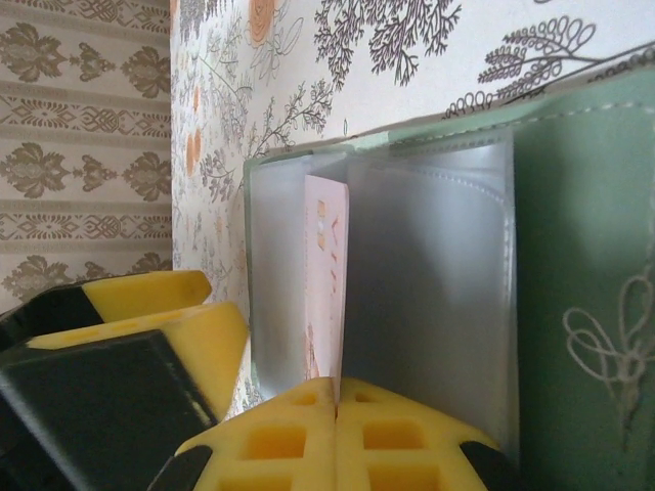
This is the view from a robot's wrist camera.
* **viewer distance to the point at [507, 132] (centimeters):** 6.8
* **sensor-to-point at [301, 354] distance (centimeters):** 13.6
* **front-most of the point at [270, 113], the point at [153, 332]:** point at [153, 332]
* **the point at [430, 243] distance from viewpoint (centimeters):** 8.2
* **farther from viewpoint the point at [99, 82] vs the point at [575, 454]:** point at [99, 82]
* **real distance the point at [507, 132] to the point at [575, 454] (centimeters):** 5.2
